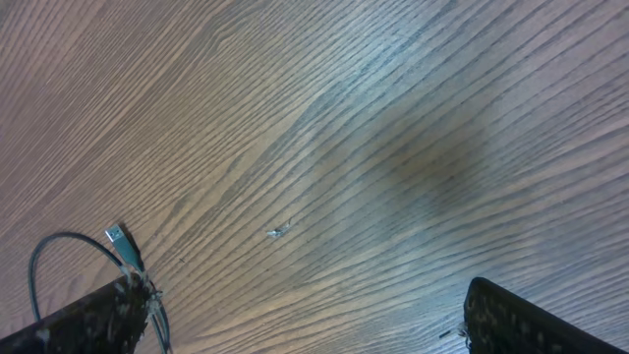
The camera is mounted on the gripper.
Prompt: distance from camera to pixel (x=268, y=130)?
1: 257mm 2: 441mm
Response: 1

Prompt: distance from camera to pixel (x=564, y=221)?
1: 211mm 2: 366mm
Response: 1

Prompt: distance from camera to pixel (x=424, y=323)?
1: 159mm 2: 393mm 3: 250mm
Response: 3

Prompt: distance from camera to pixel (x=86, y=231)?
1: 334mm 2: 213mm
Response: 1

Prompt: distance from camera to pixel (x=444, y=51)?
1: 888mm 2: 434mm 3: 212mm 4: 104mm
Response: 3

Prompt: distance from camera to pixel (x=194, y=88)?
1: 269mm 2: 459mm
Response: 1

